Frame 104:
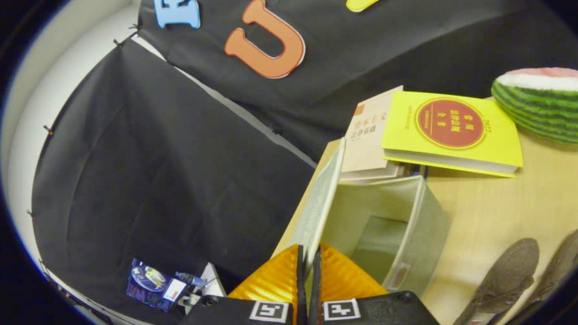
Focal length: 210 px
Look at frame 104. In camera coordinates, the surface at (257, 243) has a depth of 113 cm.
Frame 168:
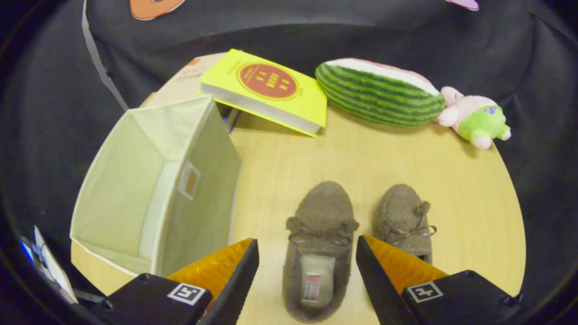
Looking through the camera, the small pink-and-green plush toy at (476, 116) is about 30 cm away.
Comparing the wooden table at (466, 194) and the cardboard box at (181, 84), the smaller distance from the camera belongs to the wooden table.
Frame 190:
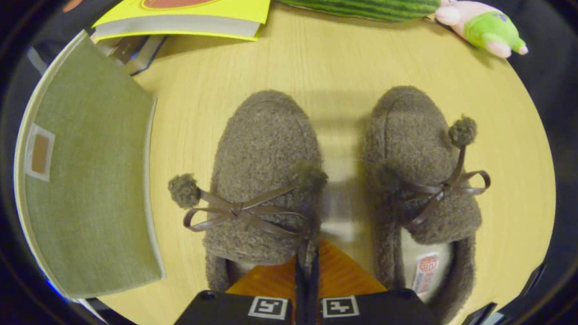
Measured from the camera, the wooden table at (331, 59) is 22 cm away.
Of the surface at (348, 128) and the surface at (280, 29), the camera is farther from the surface at (280, 29).
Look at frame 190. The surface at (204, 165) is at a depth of 19 cm.
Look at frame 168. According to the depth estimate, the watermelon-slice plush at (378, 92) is 35 cm from the camera.
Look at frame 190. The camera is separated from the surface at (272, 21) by 26 cm.
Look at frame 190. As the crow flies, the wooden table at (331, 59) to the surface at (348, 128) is 11 cm.
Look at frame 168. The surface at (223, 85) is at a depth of 35 cm.
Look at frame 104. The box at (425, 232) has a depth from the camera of 20 cm.
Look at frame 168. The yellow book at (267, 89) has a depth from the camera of 39 cm.
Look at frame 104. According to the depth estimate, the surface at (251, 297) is 7 cm from the camera.
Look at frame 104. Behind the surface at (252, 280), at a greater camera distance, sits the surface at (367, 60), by 42 cm.
